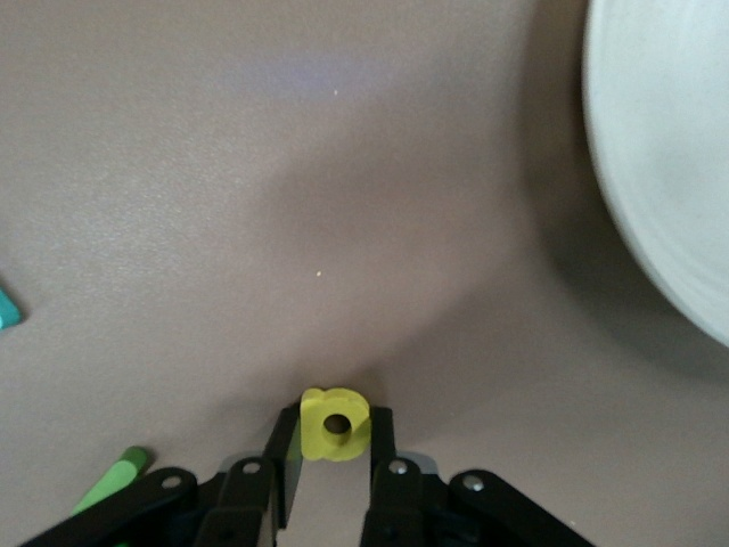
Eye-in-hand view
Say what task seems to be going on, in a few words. Picking up or moving a small object
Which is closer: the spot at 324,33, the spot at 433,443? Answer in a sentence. The spot at 324,33 is closer to the camera.
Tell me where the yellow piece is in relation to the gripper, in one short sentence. The yellow piece is between the two black gripper fingers.
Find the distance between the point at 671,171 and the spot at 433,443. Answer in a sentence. The distance is about 12 cm.
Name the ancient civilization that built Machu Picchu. The Inca
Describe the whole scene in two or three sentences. A black two-fingered gripper holds a small yellow flower-shaped piece with a round hole over a plain greyish-beige surface. A large, pale round object is partly visible at the upper right. A green object pokes out by the gripper at the lower left, and the tip of a teal object shows at the left edge.
